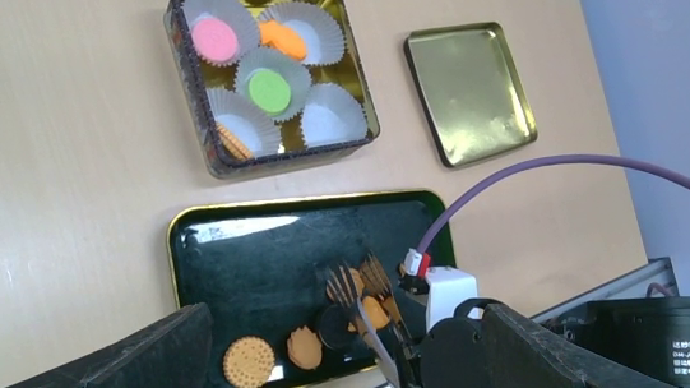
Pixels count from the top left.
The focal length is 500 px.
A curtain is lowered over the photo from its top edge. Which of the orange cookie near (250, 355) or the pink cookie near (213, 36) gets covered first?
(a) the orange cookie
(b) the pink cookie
(b) the pink cookie

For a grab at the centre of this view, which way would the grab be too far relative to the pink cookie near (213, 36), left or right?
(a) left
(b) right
(b) right

